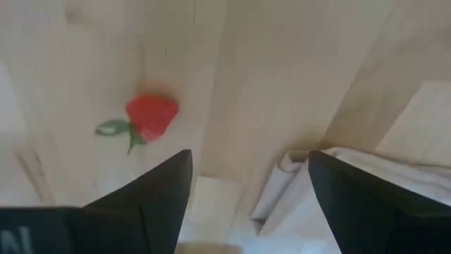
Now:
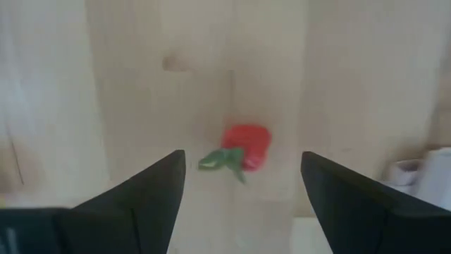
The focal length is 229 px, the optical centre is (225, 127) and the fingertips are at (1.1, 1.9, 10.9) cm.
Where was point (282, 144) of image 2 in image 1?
[190, 118]
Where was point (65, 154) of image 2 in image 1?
out of view
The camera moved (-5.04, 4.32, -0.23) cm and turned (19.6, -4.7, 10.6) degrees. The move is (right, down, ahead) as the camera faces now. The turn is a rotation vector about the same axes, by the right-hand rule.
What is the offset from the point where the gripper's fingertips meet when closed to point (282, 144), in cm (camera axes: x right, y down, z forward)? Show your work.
Same point in image 1: (190, 118)
Lens distortion: small
With the camera's turn undone = (190, 118) rotated by (-19.6, 4.7, -10.6) degrees = (214, 203)
Shift in x = 214 - 282 = -68 px
Pixels from centre = 214 - 225 = -11 px
Depth = (focal length * move right - pixels from centre * move ahead) / shift = (229 * (-5.04) - (-11) * (-0.23)) / (-68) = (-1154.16 - 2.53) / (-68) = -1156.69 / (-68) = 17.0 cm
Right of the camera = (x - centre x) * depth / focal length = (282 - 225) * 17.0 / 229 = 4.2 cm
Down from the camera = (y - centre y) * depth / focal length = (144 - 127) * 17.0 / 229 = 1.3 cm
Offset = (right, down, depth) - fingertips = (4.2, 1.3, 17.0) - (1.1, 1.9, 10.9) = (3.1, -0.6, 6.1) cm
Between the fingers? no
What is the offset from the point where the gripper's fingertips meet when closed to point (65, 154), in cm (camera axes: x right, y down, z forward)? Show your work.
Same point in image 1: out of view, so can't triangulate
Depth ≈ 17.0 cm
Right of the camera ≈ -12.0 cm
Down from the camera ≈ 2.1 cm
Offset = (right, down, depth) - fingertips = (-12.0, 2.1, 17.0) - (1.1, 1.9, 10.9) = (-13.1, 0.2, 6.1) cm
Between the fingers? no
